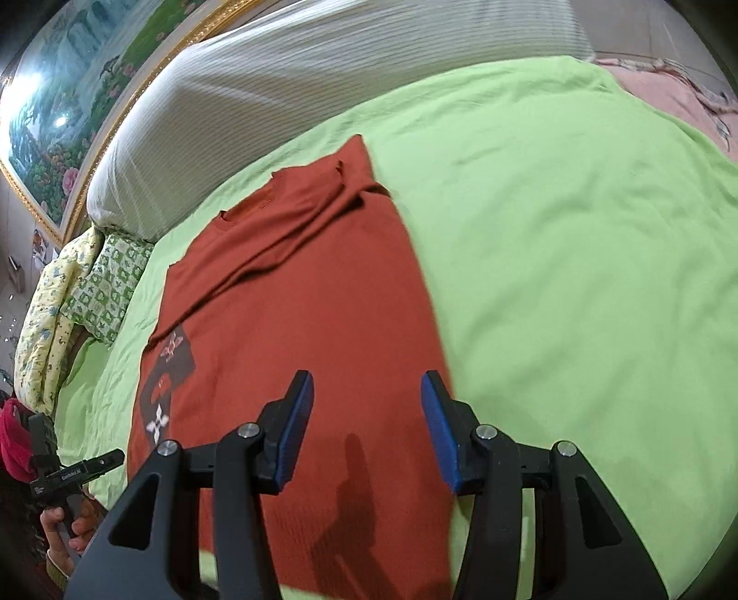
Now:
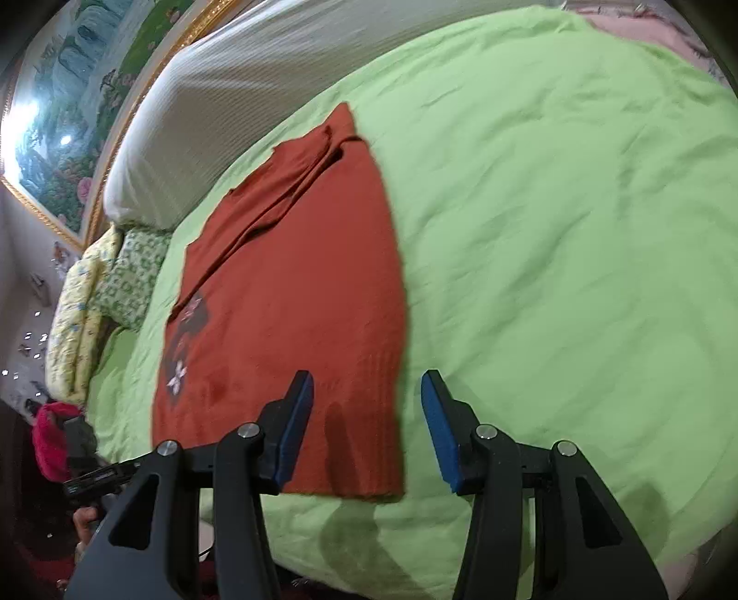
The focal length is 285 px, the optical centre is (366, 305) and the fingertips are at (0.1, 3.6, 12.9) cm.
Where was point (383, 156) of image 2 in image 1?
[410, 217]
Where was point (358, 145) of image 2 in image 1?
[382, 199]
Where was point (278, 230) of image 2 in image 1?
[278, 276]
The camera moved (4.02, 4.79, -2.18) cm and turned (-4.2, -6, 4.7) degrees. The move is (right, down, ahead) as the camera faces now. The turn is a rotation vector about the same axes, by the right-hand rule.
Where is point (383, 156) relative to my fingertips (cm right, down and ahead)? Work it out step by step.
Same point in image 1: (410, 217)
Lens distortion: large, but it mostly cancels out here
With the camera's turn undone = (410, 217) rotated by (4.2, 6, -4.7) degrees = (434, 187)
Parallax in x = 434 - 383 = 51 px
Pixels from centre = 434 - 366 = 68 px
Depth = (focal length * move right - pixels from centre * move ahead) / parallax = (285 * 4.02 - 68 * (-2.18)) / 51 = (1145.7 - (-148.24)) / 51 = 1293.94 / 51 = 25.4 cm
Right of the camera ≈ 1.7 cm
Down from the camera ≈ -14.7 cm
Offset = (right, down, depth) - fingertips = (1.7, -14.7, 25.4) - (0.1, 3.6, 12.9) = (1.6, -18.3, 12.5) cm
Between the fingers? no
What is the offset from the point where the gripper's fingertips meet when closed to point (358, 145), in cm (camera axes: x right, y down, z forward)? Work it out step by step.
Same point in image 1: (382, 199)
Lens distortion: large, but it mostly cancels out here
With the camera's turn undone = (382, 199) rotated by (4.2, 6, -4.7) degrees = (403, 171)
Parallax in x = 403 - 358 = 45 px
Pixels from centre = 403 - 366 = 37 px
Depth = (focal length * move right - pixels from centre * move ahead) / parallax = (285 * 4.02 - 37 * (-2.18)) / 45 = (1145.7 - (-80.66)) / 45 = 1226.36 / 45 = 27.3 cm
Right of the camera ≈ -0.9 cm
Down from the camera ≈ -17.3 cm
Offset = (right, down, depth) - fingertips = (-0.9, -17.3, 27.3) - (0.1, 3.6, 12.9) = (-1.0, -20.9, 14.4) cm
Between the fingers? no
